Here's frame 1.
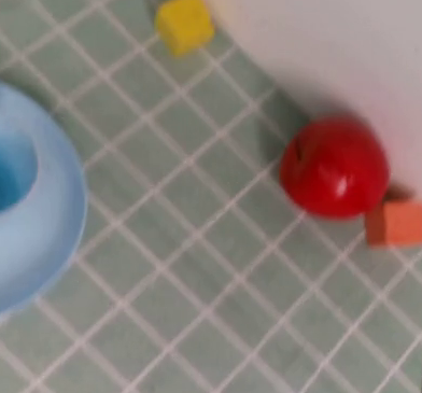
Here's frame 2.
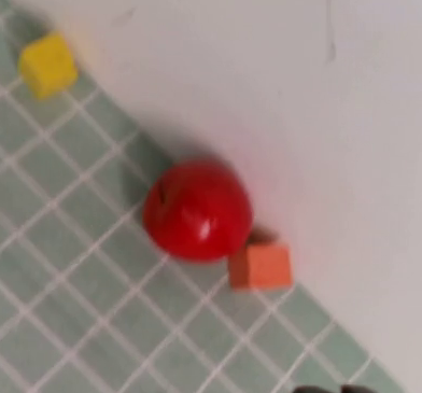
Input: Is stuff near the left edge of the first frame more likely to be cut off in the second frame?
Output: Yes
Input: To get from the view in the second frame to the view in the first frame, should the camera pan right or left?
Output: Left
